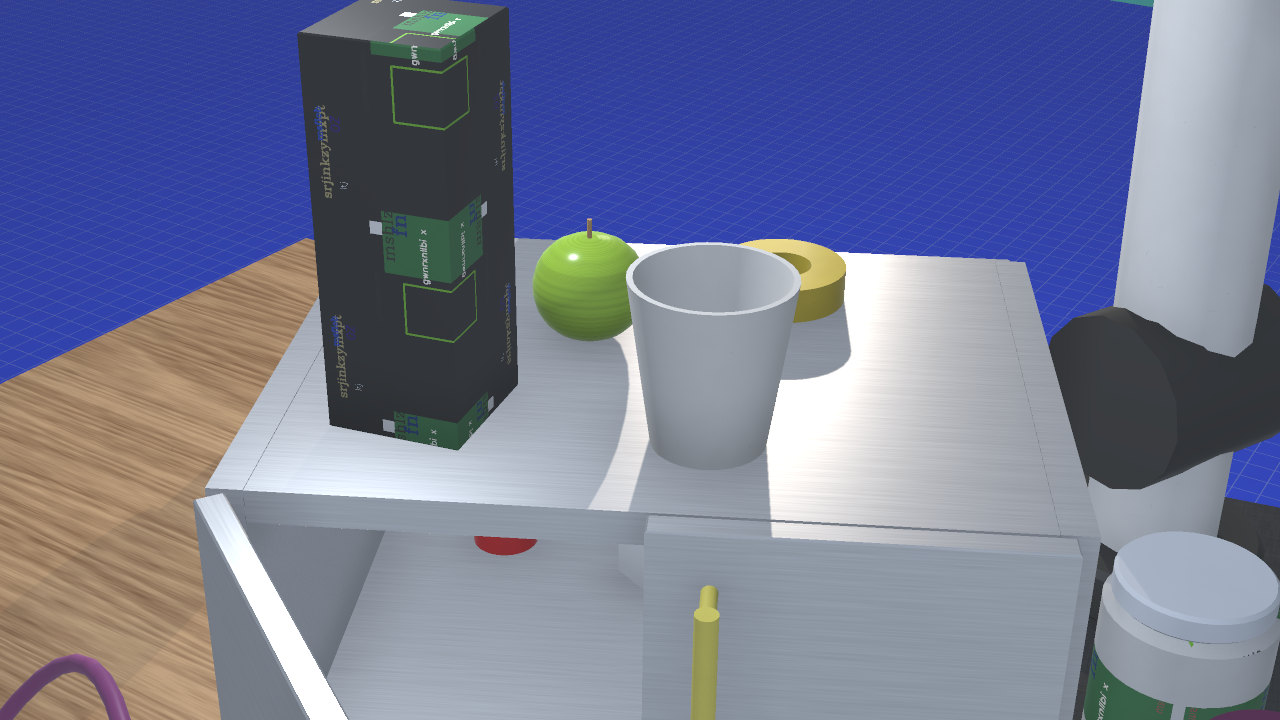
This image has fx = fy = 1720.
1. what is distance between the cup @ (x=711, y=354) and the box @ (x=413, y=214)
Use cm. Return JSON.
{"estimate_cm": 14.4}
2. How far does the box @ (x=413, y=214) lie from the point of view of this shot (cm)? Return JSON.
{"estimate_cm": 74.9}
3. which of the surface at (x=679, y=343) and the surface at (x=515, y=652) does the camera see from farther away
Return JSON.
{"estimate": "surface at (x=515, y=652)"}
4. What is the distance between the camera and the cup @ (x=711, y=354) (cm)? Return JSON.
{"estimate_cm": 74.7}
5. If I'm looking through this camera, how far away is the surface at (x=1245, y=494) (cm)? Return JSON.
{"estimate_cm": 279.8}
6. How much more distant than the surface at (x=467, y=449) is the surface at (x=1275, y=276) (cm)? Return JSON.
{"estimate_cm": 276.6}
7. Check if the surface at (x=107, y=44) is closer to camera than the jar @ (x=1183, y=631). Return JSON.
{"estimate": false}
